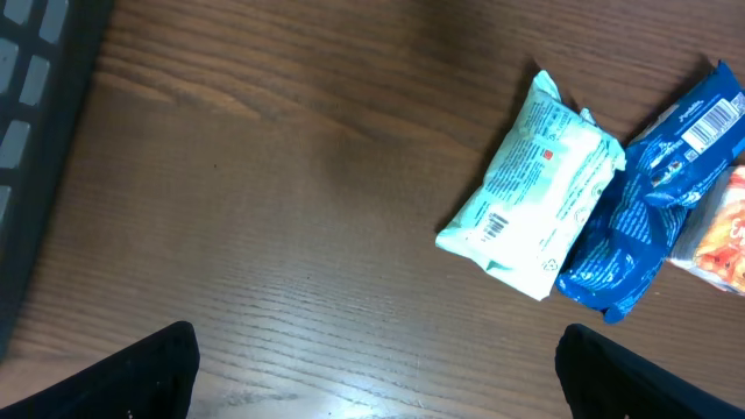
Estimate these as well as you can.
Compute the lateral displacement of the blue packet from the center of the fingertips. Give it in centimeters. right by 19.8
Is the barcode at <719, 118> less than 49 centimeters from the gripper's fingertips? yep
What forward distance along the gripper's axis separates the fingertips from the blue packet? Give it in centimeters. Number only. 16.2
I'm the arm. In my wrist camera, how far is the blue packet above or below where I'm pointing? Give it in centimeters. up by 0.1
